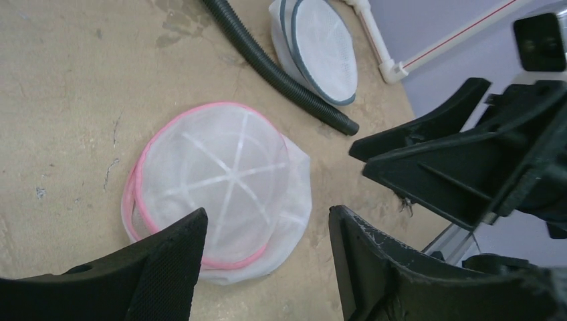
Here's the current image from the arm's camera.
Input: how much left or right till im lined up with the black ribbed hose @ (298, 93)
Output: right: 2.3 centimeters
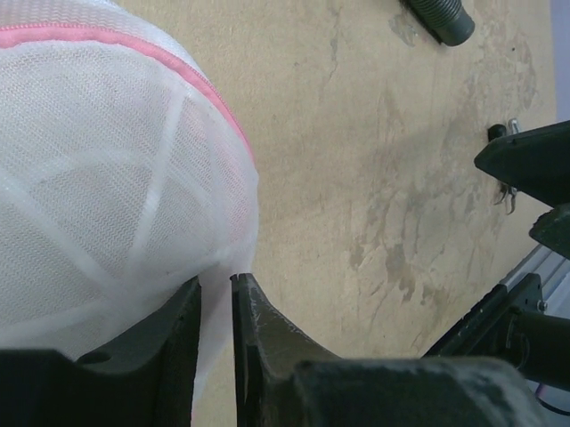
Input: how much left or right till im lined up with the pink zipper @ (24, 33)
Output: left: 5.1 centimeters
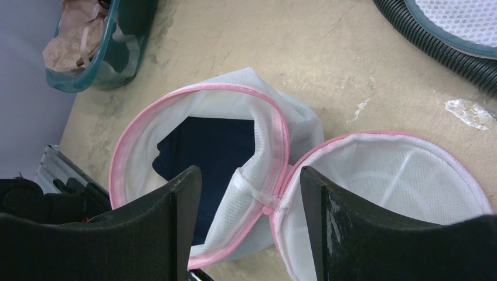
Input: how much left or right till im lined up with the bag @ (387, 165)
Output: right: 11.7 centimeters
